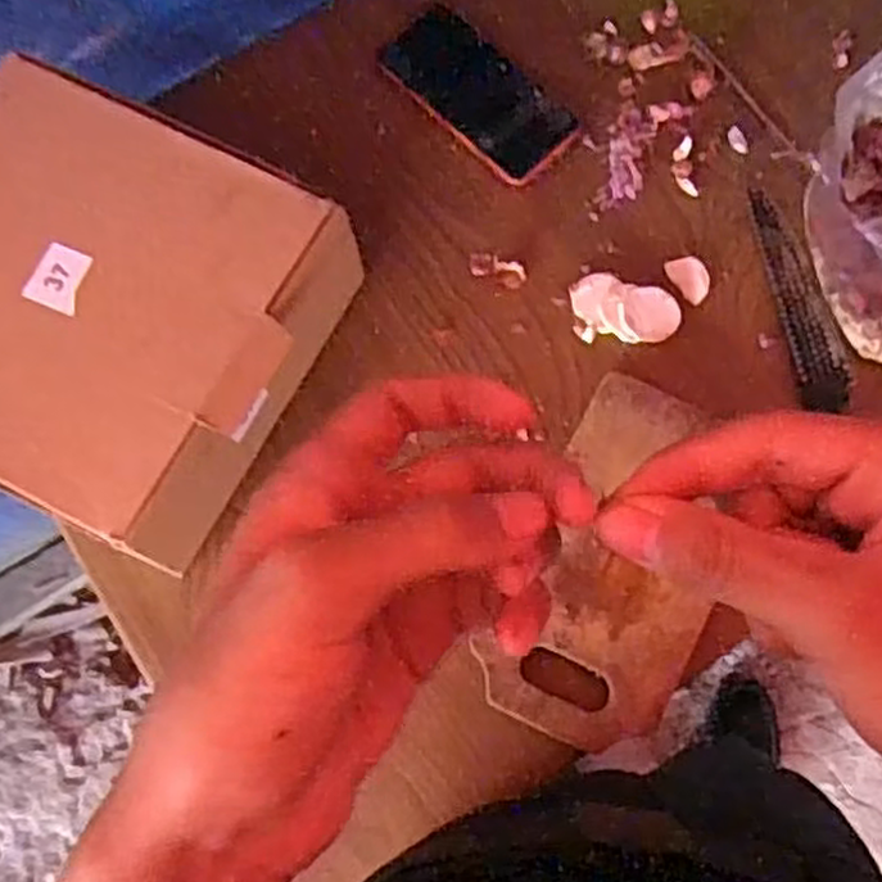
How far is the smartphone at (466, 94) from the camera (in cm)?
75.6
